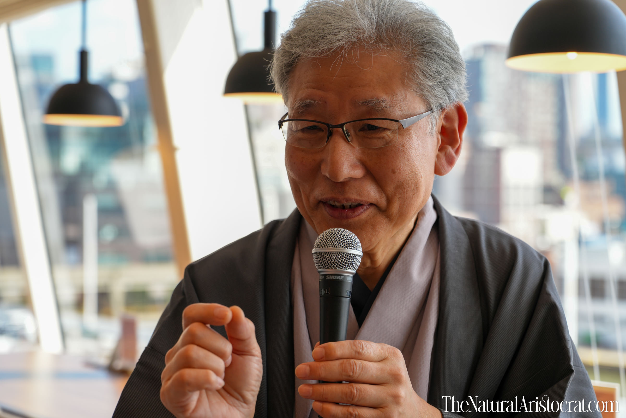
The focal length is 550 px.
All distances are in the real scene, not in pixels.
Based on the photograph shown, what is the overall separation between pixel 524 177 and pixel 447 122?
2.00 m

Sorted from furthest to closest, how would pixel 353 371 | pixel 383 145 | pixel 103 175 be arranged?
1. pixel 103 175
2. pixel 383 145
3. pixel 353 371

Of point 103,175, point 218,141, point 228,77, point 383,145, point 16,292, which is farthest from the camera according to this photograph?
point 16,292

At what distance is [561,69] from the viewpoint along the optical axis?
2039 mm

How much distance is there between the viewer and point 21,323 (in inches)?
243

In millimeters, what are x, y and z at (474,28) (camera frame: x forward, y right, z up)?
(3010, 878, 982)

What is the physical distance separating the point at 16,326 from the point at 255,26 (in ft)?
14.8

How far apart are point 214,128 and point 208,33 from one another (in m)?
0.71

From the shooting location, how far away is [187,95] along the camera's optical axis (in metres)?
4.12

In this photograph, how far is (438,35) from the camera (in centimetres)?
124

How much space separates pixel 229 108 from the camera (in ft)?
14.0

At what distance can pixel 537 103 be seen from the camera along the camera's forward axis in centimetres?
303

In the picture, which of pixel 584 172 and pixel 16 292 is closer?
pixel 584 172

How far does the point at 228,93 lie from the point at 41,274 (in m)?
4.42

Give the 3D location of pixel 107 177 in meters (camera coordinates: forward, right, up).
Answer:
(5.22, -1.94, 0.30)

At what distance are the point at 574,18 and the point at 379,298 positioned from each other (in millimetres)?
1114

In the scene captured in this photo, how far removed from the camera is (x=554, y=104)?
2.98 m

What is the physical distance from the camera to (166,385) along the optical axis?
95cm

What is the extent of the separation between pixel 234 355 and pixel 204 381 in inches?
4.6

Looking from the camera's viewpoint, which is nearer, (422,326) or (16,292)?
(422,326)

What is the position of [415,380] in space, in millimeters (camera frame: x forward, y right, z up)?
(1269, 235, -394)

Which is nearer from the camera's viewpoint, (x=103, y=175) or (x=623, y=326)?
(x=623, y=326)

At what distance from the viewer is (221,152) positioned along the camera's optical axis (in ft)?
14.1
